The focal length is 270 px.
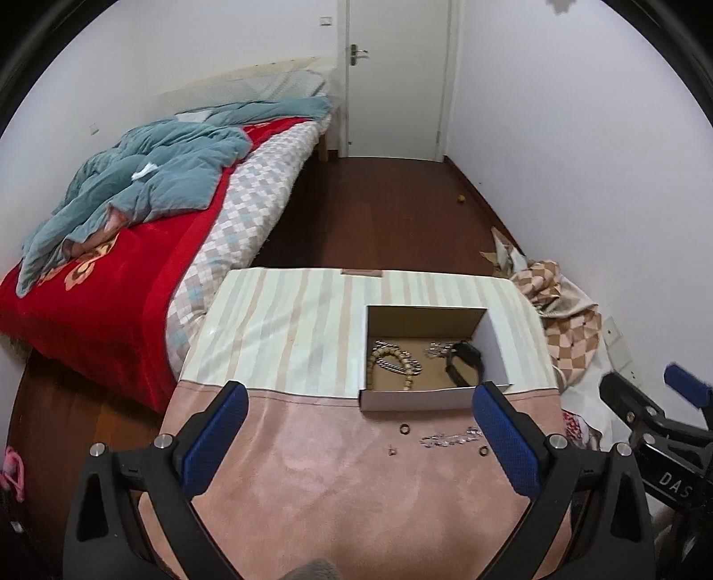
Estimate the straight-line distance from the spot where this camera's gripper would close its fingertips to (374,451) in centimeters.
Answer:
20.7

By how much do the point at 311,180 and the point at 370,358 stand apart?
173.5 centimetres

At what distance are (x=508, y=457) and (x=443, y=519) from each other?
0.816 ft

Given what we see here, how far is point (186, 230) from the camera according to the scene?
1.609 ft

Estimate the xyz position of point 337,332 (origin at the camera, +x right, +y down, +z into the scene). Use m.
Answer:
(-0.033, 0.042, 0.395)

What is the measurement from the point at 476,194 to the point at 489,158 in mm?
283

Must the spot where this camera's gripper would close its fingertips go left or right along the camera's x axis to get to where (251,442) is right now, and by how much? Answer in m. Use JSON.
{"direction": "left", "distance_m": 0.131}

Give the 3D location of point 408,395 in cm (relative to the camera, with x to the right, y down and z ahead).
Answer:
(5.2, 9.8, 27.3)

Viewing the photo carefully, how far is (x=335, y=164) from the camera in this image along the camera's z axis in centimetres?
196.8

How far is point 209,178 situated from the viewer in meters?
0.591

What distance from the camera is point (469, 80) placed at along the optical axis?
4.347 ft

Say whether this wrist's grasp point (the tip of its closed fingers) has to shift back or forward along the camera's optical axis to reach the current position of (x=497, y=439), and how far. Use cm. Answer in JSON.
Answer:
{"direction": "back", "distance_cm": 4.9}

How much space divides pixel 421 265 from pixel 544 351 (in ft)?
2.749

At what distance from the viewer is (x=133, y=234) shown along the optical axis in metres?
0.497

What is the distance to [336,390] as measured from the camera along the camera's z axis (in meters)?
0.337

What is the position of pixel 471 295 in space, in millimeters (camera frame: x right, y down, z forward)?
(196, -13, 450)

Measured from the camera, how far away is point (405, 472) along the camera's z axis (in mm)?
267

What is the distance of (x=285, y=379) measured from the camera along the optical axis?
34.2cm

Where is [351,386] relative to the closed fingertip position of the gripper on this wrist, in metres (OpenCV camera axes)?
(-0.010, 0.072, 0.211)

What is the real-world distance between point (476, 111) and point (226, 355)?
195.4 cm

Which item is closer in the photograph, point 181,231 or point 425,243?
point 181,231

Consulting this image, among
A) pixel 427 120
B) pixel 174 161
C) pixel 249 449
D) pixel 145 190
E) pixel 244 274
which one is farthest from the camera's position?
pixel 427 120

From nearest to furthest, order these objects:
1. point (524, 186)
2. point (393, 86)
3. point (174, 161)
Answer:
point (174, 161) → point (524, 186) → point (393, 86)

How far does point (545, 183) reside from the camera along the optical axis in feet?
2.939

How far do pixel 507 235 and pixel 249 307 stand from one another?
1343 mm

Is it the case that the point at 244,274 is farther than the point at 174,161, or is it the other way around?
the point at 174,161
